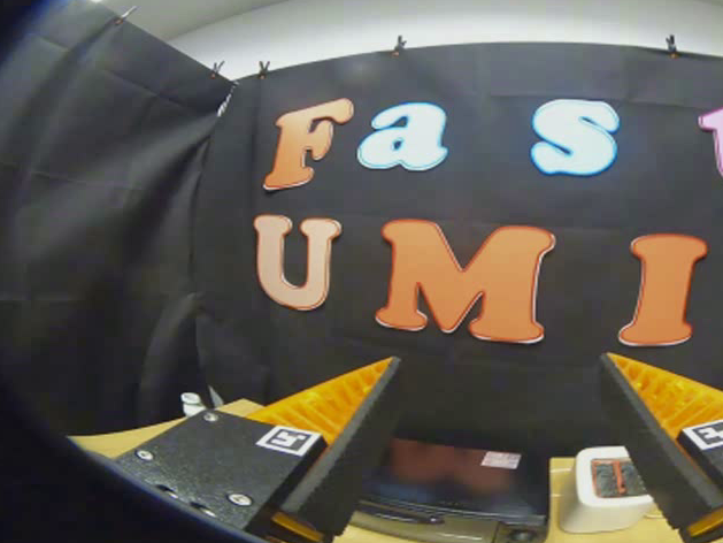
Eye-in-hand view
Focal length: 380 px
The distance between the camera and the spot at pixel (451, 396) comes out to 34.1 in.
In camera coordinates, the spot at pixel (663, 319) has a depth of 25.7 in.
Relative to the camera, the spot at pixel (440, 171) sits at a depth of 36.0 in.
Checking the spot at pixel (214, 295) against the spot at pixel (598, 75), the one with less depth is the spot at pixel (598, 75).
